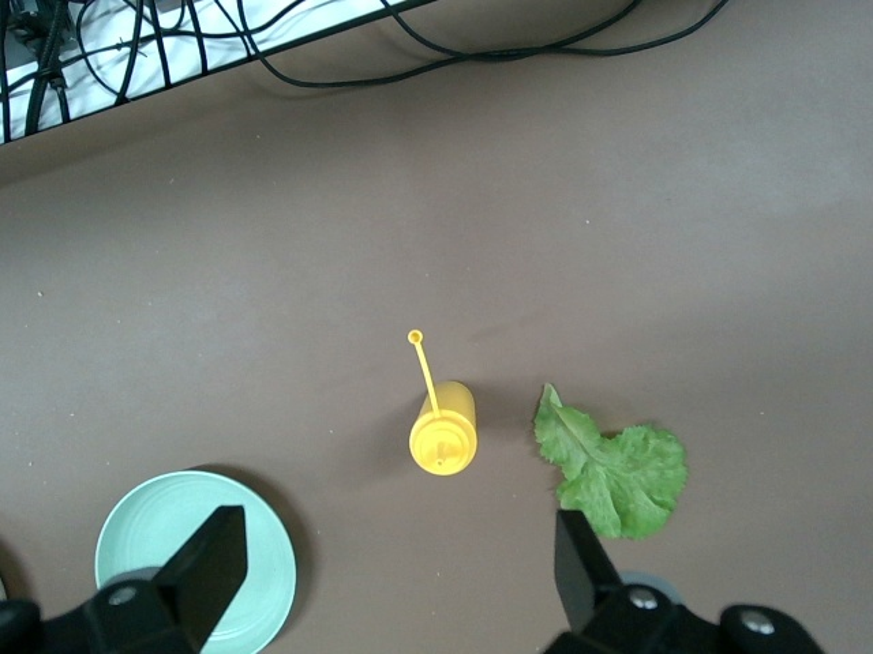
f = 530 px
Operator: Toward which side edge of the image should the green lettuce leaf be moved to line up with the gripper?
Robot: Left
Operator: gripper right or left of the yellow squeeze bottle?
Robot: Left
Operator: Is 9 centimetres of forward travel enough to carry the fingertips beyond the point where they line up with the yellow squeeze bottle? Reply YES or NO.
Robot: NO
